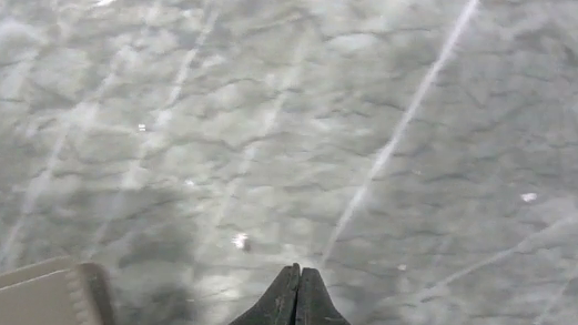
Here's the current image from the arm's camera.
Question: I want to know how far the card holder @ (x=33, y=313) is from the camera. I need it in inches. No need to be exact.
Answer: 5 inches

Question: Please say if the card holder is on the left or right of the tool.
Answer: left

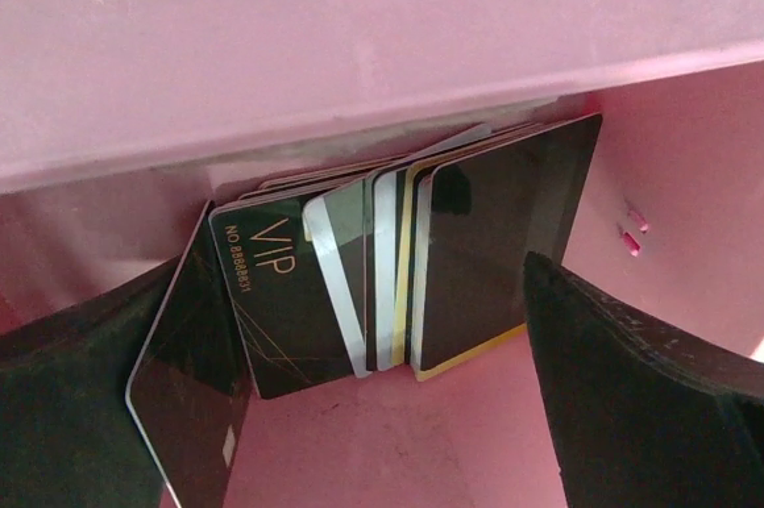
Question: I want to know how far the black VIP card @ (x=189, y=390) is from the camera. I need it in inches. No need to be exact.
Answer: 5 inches

Question: Please say if the black VIP card @ (x=189, y=390) is on the left or right of the tool.
Answer: left

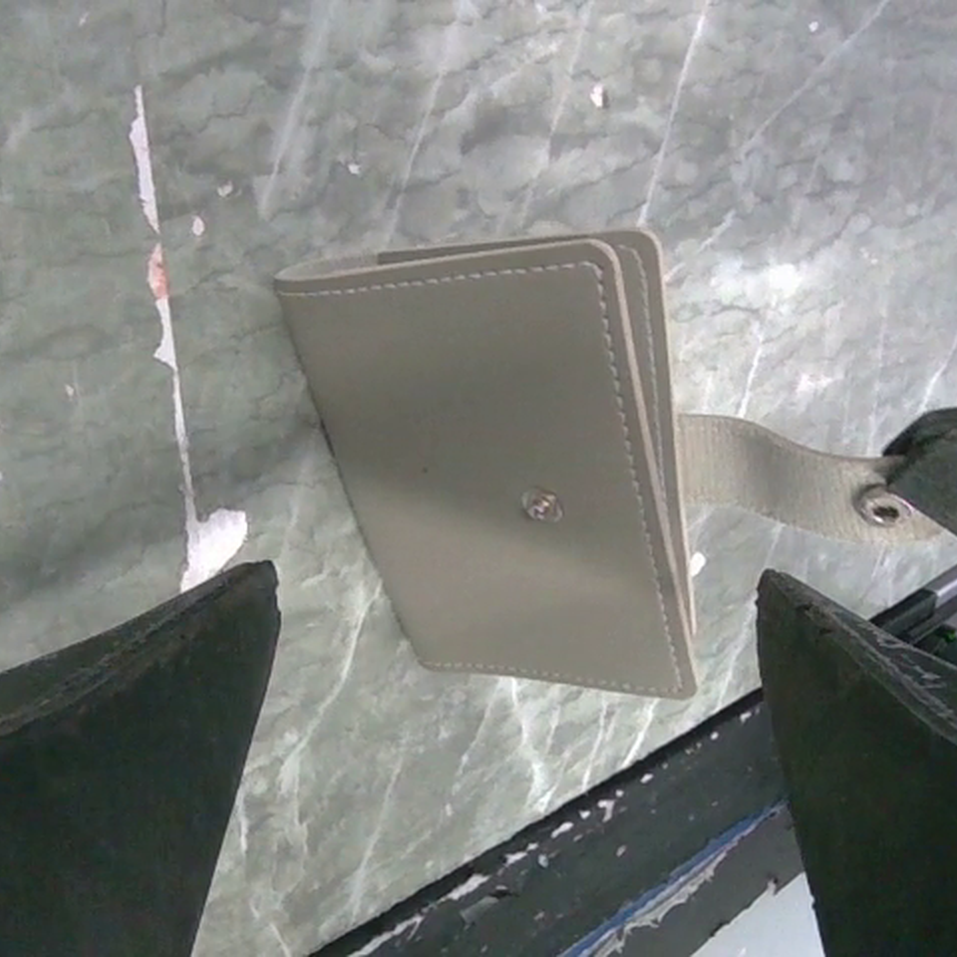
Question: I want to know how far the grey card holder @ (x=525, y=463) is from the camera. I need it in inches. No need to be exact.
Answer: 7 inches

Question: Please say if the strap @ (x=814, y=489) is on the left or right of the tool.
Answer: right

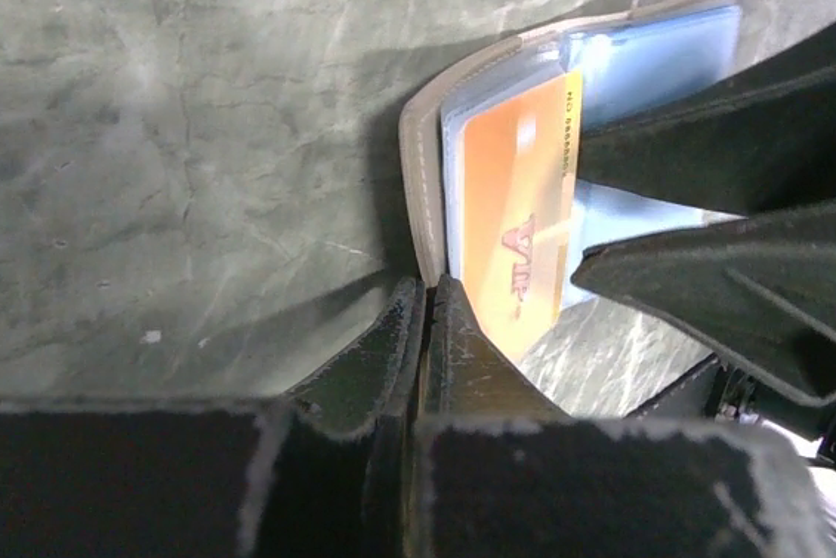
Question: I want to know how far the orange card is from the camera. I need it in inches. No need to be exact.
Answer: 6 inches

Question: Please say if the orange card is on the left or right of the tool.
Answer: right

